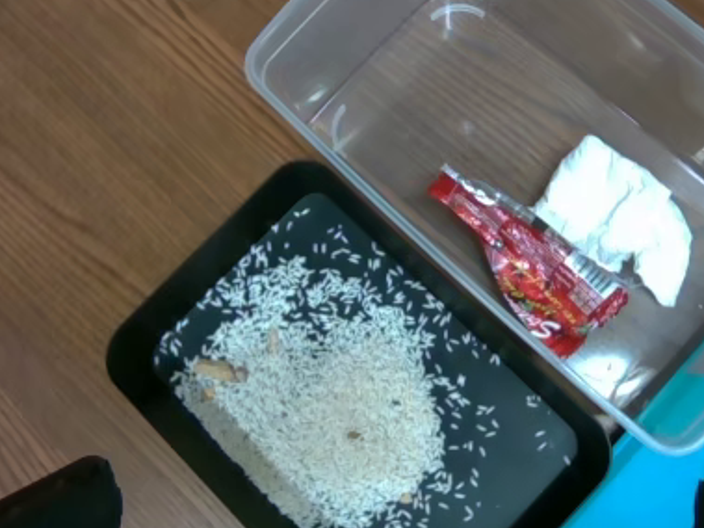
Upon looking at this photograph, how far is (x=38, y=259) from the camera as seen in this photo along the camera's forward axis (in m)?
0.46

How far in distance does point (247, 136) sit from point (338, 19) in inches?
4.42

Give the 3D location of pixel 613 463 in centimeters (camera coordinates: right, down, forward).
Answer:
(16.4, 12.5, 36.0)

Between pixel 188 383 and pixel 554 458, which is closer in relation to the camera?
pixel 554 458

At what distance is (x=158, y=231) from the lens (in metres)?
0.44

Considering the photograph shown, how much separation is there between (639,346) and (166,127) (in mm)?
366

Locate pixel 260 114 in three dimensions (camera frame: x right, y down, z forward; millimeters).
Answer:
(-65, -108, 448)

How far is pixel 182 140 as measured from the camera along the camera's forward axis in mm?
454

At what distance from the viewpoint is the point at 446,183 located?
1.231 feet

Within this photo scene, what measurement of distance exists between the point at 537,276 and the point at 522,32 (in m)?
0.18

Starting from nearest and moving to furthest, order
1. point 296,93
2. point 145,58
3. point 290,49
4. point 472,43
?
point 290,49
point 296,93
point 472,43
point 145,58

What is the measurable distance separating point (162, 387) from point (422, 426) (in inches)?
6.98

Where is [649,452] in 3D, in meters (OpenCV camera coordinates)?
(0.188, 0.120, 0.362)

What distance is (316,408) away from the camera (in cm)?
39.9

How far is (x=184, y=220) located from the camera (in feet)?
1.45

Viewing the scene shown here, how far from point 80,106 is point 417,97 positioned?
25.1 cm

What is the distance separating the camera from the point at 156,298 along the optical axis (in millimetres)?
411

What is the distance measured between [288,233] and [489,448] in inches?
7.75

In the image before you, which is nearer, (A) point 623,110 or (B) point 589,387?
(B) point 589,387

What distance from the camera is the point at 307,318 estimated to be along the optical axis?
0.41 m

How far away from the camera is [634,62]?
1.177 feet

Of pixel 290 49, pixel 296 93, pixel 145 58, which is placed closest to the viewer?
pixel 290 49

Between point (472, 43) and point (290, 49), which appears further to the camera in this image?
point (472, 43)
